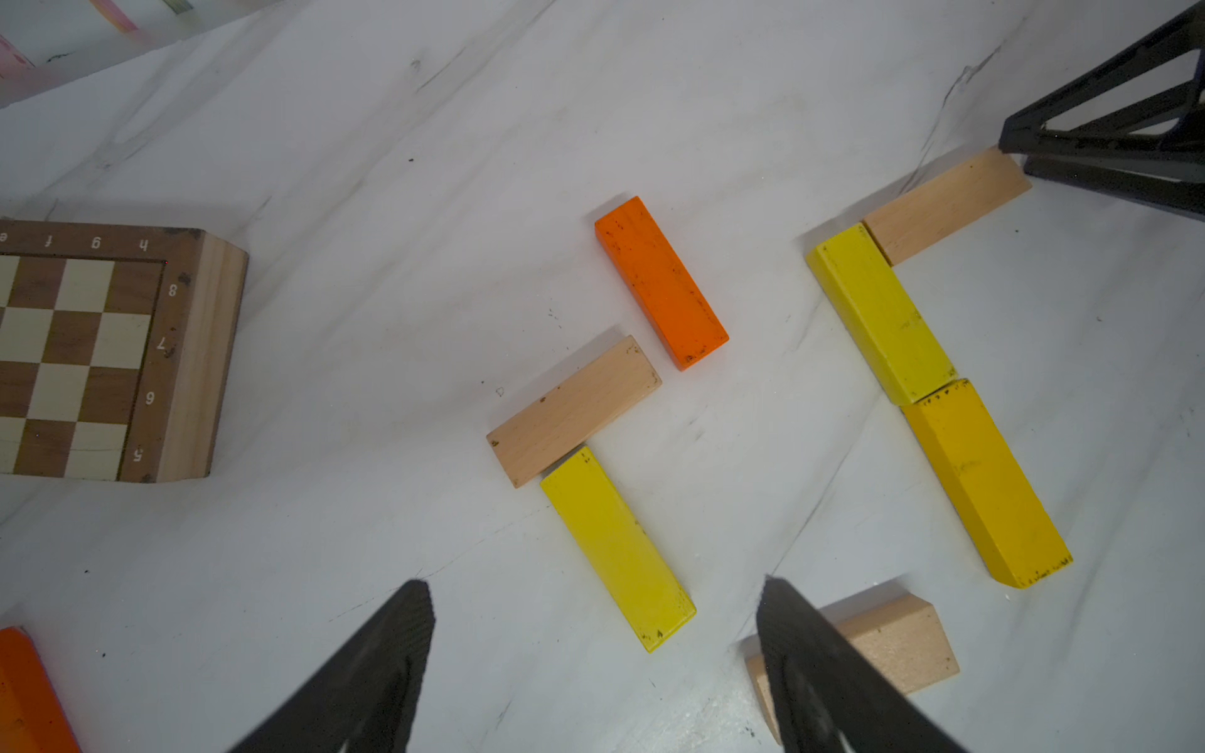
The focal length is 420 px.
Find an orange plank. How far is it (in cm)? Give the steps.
Pixel: (661, 282)
Edge pixels: (613, 209), (705, 356)
Apparent span = √((705 - 613)² + (356 - 209)²) = 173 px
True span ≈ 8.8 cm
Distance from the camera = focal length · true span / apparent span = 420 · 8.8 / 173 = 21.4 cm
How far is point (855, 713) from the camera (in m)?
0.063
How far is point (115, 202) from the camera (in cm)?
25.4
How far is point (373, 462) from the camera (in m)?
0.225
